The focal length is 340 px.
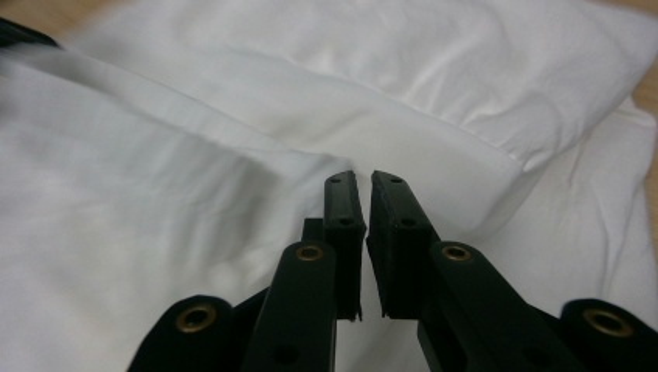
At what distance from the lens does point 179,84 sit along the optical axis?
9.60 inches

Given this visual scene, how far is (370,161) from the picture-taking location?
195mm

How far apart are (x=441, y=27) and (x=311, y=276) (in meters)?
0.222

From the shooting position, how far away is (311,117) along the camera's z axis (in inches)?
8.49

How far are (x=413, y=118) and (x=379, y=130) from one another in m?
0.021

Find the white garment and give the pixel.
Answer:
[194,233]

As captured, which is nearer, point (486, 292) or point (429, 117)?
point (486, 292)

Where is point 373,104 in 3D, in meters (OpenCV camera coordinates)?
(0.028, -0.051, 0.211)

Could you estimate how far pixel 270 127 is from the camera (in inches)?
8.58

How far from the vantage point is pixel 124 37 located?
0.895ft

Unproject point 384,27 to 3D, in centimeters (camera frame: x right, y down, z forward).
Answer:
(3.9, -11.2, 23.7)

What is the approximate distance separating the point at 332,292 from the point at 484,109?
176 millimetres

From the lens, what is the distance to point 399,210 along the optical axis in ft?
0.276

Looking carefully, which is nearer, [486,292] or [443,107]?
[486,292]

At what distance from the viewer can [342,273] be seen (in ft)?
0.261

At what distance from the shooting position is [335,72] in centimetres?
22.7

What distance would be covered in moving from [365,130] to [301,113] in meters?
0.044
